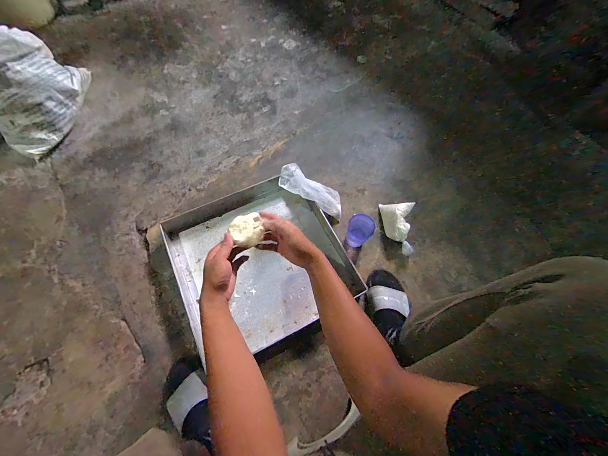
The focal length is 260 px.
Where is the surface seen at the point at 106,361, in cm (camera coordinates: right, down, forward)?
(-51.0, 34.4, 66.3)

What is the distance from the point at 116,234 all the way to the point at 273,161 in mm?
555

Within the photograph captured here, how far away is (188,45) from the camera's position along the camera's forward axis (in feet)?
3.84

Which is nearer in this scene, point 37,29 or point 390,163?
point 390,163

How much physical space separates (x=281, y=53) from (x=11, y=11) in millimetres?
1166

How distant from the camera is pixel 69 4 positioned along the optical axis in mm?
1268

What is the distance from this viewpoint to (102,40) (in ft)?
3.85

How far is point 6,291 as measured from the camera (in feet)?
2.36

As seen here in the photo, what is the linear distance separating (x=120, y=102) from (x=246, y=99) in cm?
49.0

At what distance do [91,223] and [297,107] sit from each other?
83.2cm

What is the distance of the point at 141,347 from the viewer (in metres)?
0.68

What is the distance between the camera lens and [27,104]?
81.3cm

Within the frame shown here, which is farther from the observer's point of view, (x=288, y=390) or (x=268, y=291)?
(x=268, y=291)

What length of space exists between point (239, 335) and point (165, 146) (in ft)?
2.63

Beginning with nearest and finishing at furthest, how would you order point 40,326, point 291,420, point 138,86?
point 291,420
point 40,326
point 138,86

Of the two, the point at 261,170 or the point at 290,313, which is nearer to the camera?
the point at 290,313

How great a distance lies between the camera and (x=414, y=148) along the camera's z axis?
0.94 m

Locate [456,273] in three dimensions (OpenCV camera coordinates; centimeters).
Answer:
(46.6, 13.9, 78.3)

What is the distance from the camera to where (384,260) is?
2.569 feet

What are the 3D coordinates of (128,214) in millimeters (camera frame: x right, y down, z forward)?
(-565, -43, 826)

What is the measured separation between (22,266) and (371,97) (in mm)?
1318

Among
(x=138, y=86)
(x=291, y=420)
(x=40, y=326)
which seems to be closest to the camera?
(x=291, y=420)

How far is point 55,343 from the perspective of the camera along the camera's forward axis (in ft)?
2.23
